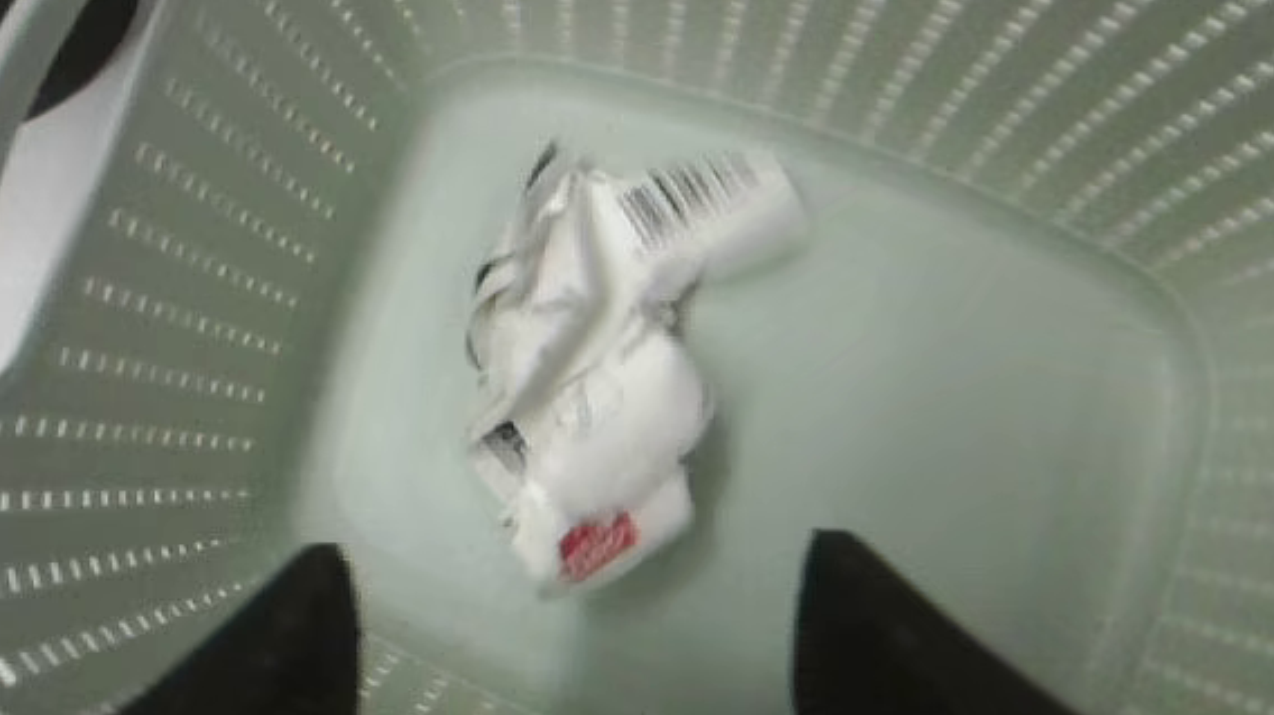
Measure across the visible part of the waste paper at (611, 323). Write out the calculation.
Physical size ~ 8.4 cm
Endpoints: (520, 561), (673, 164)
Size in the image = sqrt((673 - 520)**2 + (561 - 164)**2) = 425 px
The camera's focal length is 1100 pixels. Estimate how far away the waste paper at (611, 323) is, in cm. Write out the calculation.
Depth = focal length * physical size / size in the image = 1100 * 8.4 / 425 = 21.7 cm
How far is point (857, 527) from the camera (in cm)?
21.3
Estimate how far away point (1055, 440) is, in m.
0.21
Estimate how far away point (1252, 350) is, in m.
0.19
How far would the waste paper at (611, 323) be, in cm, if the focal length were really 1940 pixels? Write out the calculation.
Depth = focal length * physical size / size in the image = 1940 * 8.4 / 425 = 38.3 cm
